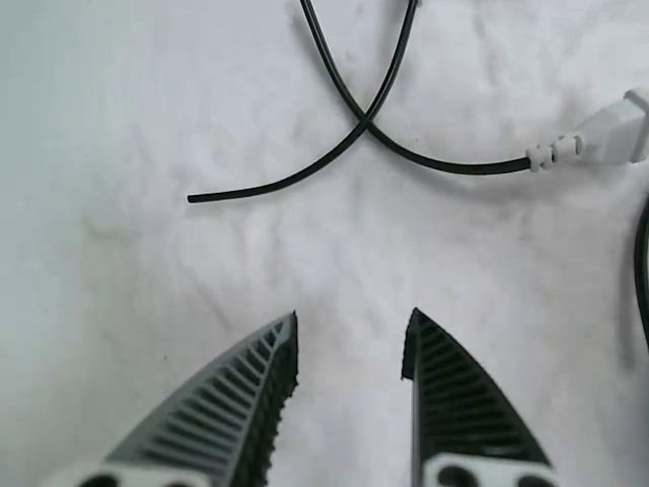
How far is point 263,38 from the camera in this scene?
0.172 metres

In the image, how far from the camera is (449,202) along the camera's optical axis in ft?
0.502

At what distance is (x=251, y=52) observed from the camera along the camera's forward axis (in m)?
0.173

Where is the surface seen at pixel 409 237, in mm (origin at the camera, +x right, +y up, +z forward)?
(32, 0, 154)

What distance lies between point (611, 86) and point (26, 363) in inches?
8.91

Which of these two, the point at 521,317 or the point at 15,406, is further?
the point at 15,406

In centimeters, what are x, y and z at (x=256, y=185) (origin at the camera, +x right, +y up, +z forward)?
(-2.1, 1.9, 16.6)

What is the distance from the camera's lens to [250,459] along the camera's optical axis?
85 millimetres

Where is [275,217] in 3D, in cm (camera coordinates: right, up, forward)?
(-1.4, 0.7, 16.3)

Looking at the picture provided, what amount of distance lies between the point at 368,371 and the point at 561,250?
0.072 m

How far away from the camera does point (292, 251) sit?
16.0 centimetres

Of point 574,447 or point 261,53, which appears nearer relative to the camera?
point 574,447

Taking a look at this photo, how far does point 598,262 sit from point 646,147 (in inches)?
1.46

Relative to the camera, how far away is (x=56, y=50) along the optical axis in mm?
188

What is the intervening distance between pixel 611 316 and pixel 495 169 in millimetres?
57

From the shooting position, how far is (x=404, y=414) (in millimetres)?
148

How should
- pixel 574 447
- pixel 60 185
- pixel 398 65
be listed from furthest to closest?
pixel 60 185
pixel 398 65
pixel 574 447

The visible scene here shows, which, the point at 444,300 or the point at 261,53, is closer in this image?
the point at 444,300

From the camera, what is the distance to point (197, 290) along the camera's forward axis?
165 mm

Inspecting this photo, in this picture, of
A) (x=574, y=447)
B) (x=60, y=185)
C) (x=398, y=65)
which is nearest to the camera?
(x=574, y=447)

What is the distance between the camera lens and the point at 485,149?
153mm

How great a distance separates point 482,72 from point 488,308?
0.259ft
